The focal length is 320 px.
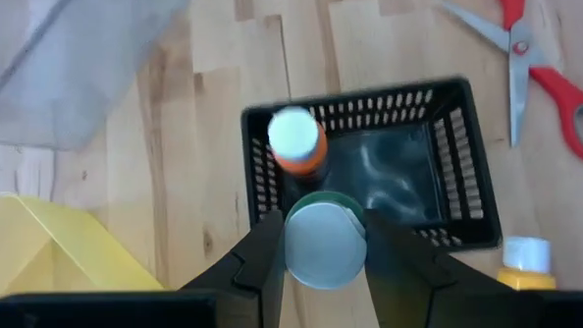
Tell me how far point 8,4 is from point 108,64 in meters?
0.178

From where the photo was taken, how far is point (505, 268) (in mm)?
214

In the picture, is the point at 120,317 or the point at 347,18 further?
the point at 347,18

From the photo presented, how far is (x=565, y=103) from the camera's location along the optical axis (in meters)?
0.239

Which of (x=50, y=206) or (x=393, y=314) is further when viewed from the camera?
(x=50, y=206)

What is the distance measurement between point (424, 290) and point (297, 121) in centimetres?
11.8

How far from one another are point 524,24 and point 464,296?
298mm

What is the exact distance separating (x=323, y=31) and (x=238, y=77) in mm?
86

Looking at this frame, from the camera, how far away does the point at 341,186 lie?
25.7cm

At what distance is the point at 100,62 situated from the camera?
10.32 inches

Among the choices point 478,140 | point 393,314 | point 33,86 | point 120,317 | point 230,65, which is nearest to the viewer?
point 120,317

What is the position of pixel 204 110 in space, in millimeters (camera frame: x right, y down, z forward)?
(-78, -48, 287)

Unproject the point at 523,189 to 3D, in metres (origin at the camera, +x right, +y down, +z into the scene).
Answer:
(0.178, 0.019, 0.239)

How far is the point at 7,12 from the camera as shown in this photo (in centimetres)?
33.6

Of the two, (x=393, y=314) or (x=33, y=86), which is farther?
(x=33, y=86)

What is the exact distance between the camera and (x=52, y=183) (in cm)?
29.6

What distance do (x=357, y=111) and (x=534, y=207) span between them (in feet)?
0.503

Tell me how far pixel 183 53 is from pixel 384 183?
0.217 m

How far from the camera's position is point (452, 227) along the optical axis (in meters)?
0.224

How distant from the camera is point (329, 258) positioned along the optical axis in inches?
3.79

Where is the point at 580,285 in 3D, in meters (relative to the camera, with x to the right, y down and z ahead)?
(0.209, 0.087, 0.224)

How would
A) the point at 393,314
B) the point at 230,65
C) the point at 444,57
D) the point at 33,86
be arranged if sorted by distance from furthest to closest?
the point at 230,65
the point at 444,57
the point at 33,86
the point at 393,314

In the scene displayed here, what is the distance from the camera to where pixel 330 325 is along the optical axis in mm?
243
